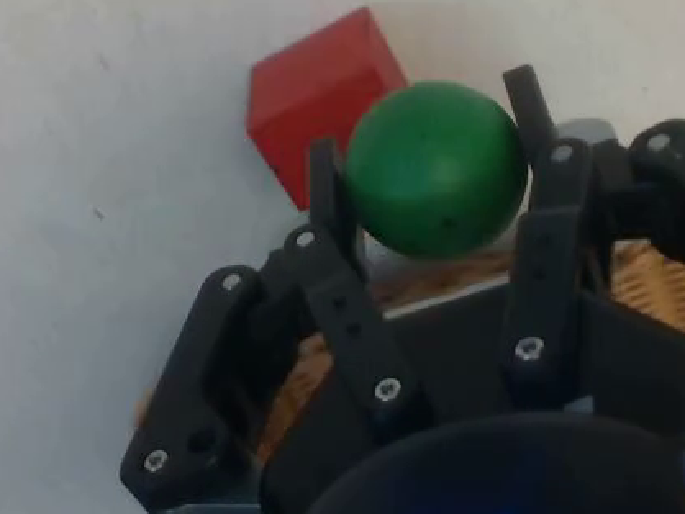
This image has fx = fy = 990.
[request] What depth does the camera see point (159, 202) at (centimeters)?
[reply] The depth is 41.2 cm.
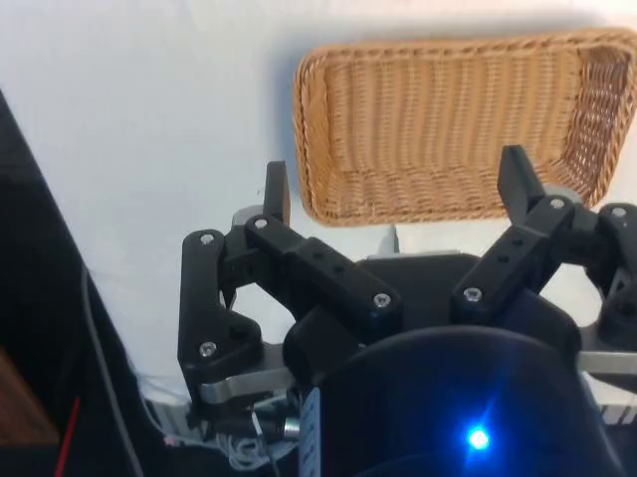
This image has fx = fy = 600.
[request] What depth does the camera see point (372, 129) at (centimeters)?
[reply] The depth is 59.6 cm.
